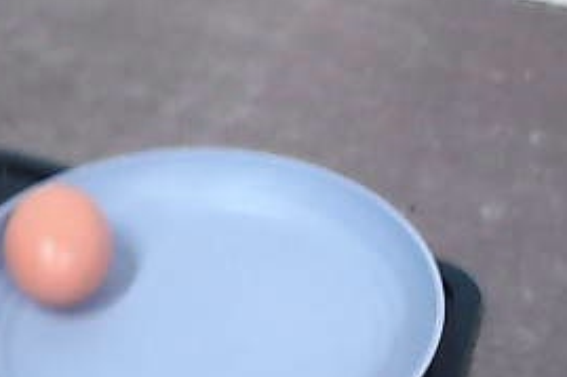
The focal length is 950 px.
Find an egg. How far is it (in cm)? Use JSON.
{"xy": [57, 236], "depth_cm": 37.8}
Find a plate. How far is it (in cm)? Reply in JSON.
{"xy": [264, 316], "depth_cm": 40.0}
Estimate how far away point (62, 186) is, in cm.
40.2
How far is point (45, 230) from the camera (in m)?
0.378
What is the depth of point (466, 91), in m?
0.593
